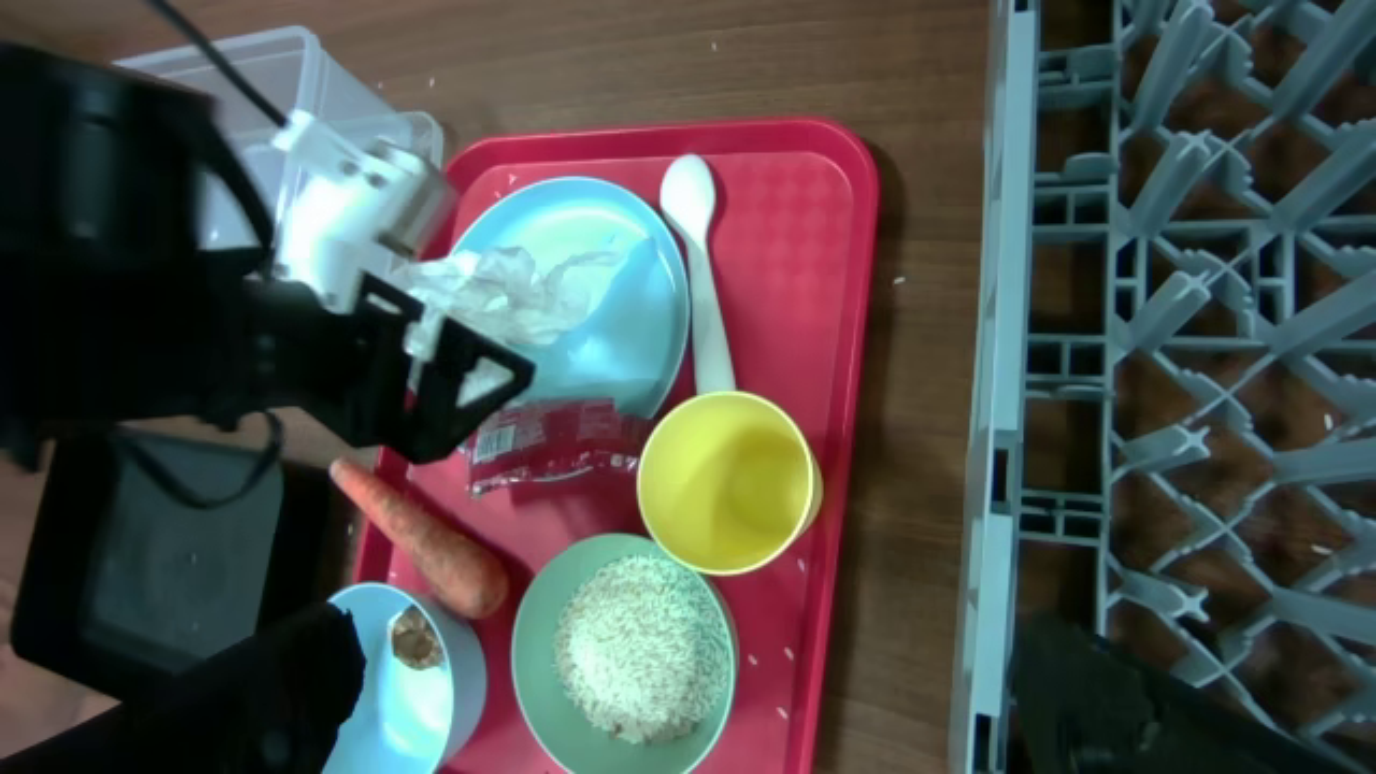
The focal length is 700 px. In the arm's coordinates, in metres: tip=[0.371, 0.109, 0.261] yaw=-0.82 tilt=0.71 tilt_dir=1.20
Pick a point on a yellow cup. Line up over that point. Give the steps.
Yellow cup: at (727, 482)
Spot straight below the gripper: (871, 558)
Error right in the picture ≈ -0.070 m
Error up in the picture ≈ 0.038 m
Picture right, in the arm's axes = (cos(yaw), sin(yaw)) = (cos(-0.82), sin(-0.82)) = (0.682, -0.731)
Picture up, in the arm's axes = (-sin(yaw), cos(yaw)) = (0.731, 0.682)
Move = error right × picture right + error up × picture up = -0.070 × (0.682, -0.731) + 0.038 × (0.731, 0.682) = (-0.020, 0.077) m
Goal = tip + move = (0.371, 0.109) + (-0.020, 0.077) = (0.351, 0.186) m
Length of the move = √((-0.020)² + 0.077²) = 0.080 m
Lined up to begin with (within 0.02 m)? 0.080 ≥ 0.02, so no
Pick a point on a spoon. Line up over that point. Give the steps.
Spoon: at (684, 190)
Spot straight below the gripper: (871, 558)
Error right in the picture ≈ -0.095 m
Error up in the picture ≈ 0.206 m
Picture right, in the arm's axes = (cos(yaw), sin(yaw)) = (cos(-0.82), sin(-0.82)) = (0.682, -0.731)
Picture up, in the arm's axes = (-sin(yaw), cos(yaw)) = (0.731, 0.682)
Move = error right × picture right + error up × picture up = -0.095 × (0.682, -0.731) + 0.206 × (0.731, 0.682) = (0.086, 0.210) m
Goal = tip + move = (0.371, 0.109) + (0.086, 0.210) = (0.457, 0.319) m
Length of the move = √(0.086² + 0.210²) = 0.227 m
Lined up to begin with (within 0.02 m)? 0.227 ≥ 0.02, so no
